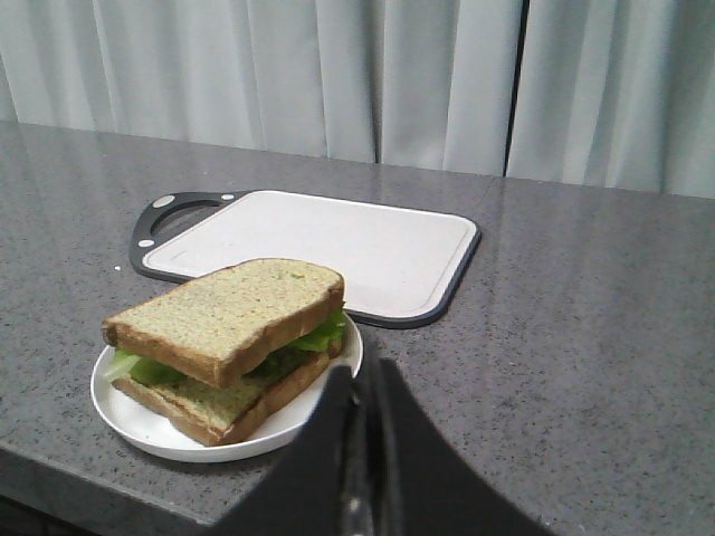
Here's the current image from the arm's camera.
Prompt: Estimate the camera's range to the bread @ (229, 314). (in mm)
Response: The camera is 349 mm from the bread @ (229, 314).

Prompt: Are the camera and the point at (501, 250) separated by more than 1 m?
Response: No

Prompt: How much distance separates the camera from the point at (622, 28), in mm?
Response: Looks like 672 mm.

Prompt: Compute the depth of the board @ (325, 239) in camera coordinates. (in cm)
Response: I'd say 59.5 cm.

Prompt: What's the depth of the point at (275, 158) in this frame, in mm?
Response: The camera is 895 mm from the point at (275, 158).

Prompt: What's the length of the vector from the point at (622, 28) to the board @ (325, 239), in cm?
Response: 44.6 cm or so.

